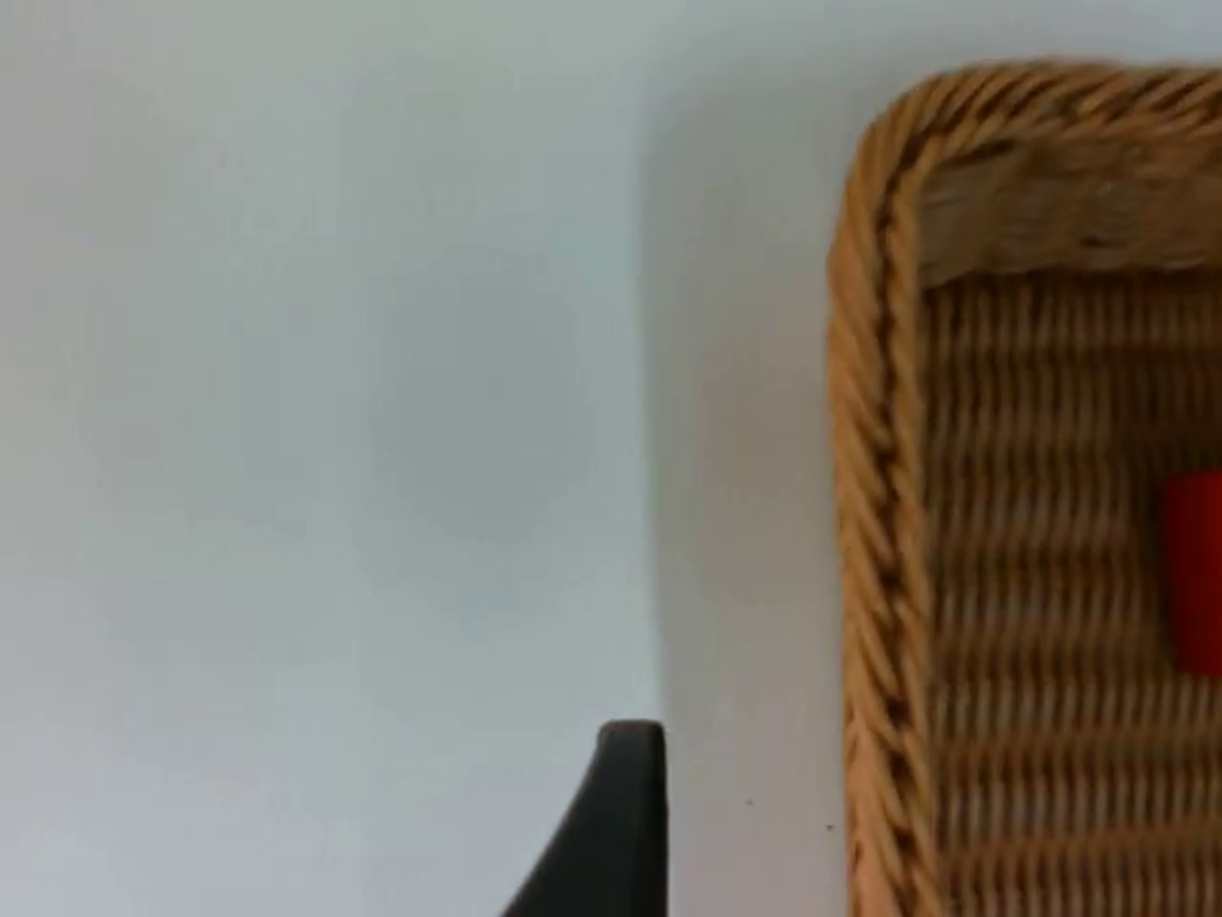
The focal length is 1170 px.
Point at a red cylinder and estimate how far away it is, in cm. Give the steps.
Pixel: (1190, 495)
Endpoints: (1191, 474), (1191, 673)
Span in pixels = 673 − 474 = 199 px
Actual span ≈ 4.8 cm
Distance = focal length × actual span / span in pixels = 1170 × 4.8 / 199 = 28.2 cm
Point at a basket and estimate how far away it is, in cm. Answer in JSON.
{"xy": [1024, 335], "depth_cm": 29.2}
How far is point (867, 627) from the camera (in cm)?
22.4
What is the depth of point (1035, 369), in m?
0.292
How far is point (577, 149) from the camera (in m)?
0.283
